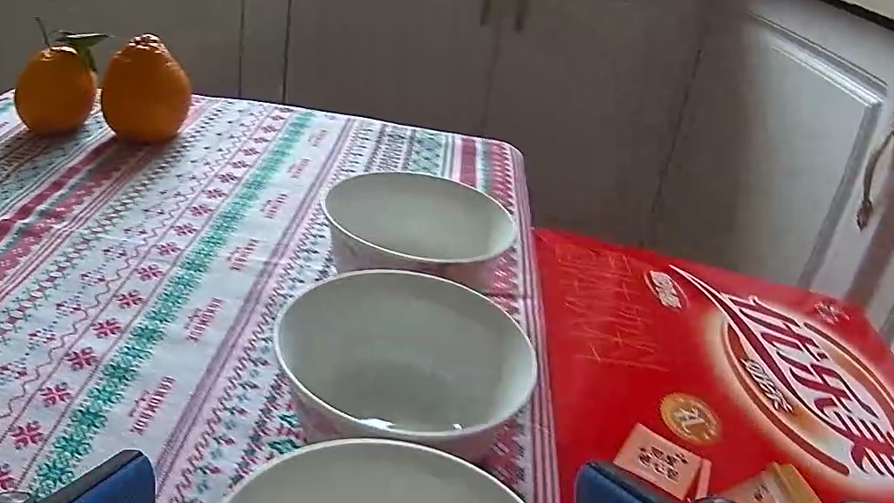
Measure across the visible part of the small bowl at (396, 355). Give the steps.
Physical size ≈ 11.0 cm
Edges: (275, 346), (536, 377)
Apparent size = √((536 - 275)² + (377 - 346)²) = 263 px
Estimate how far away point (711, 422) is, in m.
0.346
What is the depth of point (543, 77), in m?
1.125
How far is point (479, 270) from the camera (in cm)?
33.9
